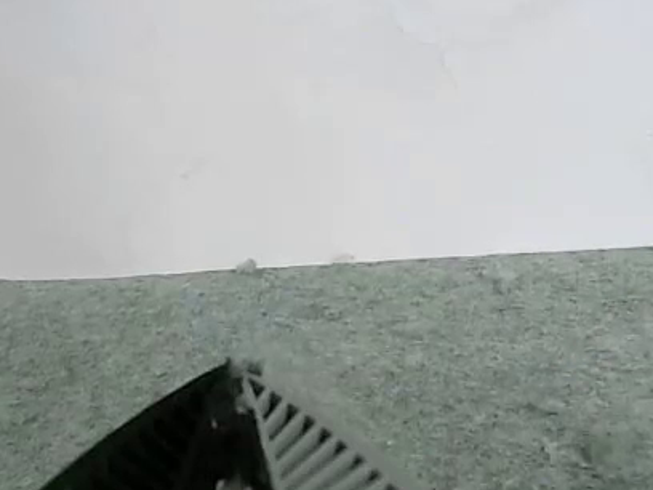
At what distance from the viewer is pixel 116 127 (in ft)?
1.378

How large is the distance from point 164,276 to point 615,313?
0.261 meters

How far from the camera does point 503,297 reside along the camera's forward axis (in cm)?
42.7

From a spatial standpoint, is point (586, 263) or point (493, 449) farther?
point (586, 263)

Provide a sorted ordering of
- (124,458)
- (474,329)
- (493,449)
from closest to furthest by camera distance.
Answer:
(124,458) < (493,449) < (474,329)

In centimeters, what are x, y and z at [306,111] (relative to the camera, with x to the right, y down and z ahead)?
(-1.2, -7.8, 42.7)

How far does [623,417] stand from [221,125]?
0.259m

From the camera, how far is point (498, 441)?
315 millimetres

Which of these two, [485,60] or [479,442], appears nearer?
[479,442]

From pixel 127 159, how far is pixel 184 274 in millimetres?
79

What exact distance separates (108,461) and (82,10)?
1.130ft

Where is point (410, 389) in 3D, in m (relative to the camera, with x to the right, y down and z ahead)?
(0.040, 0.069, 0.348)

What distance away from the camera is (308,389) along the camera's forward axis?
0.347 metres

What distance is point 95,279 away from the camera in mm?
441

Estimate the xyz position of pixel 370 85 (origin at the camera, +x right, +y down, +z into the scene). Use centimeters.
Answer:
(2.5, -9.1, 42.5)

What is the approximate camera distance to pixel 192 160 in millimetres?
434

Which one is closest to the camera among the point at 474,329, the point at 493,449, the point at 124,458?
the point at 124,458

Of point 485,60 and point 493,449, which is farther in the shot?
point 485,60

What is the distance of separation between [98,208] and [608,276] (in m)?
0.311

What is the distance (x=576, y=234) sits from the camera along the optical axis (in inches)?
18.92

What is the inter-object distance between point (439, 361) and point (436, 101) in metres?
0.155

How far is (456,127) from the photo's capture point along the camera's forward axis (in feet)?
1.447

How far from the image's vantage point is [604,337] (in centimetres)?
39.0
